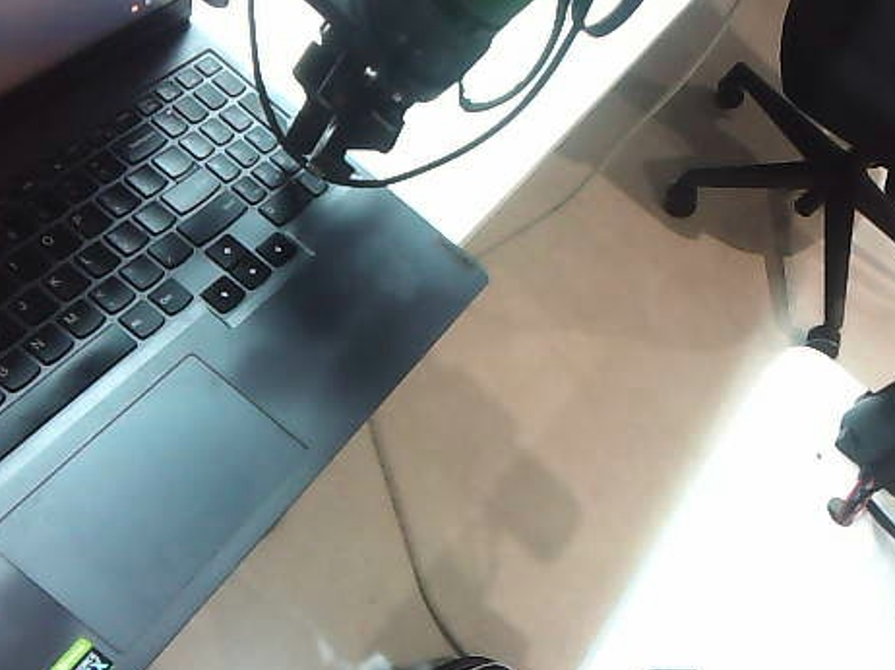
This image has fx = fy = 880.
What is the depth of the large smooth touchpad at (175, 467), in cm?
38.0
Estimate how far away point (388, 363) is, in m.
0.475
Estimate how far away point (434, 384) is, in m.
1.366
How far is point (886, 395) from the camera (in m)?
0.561
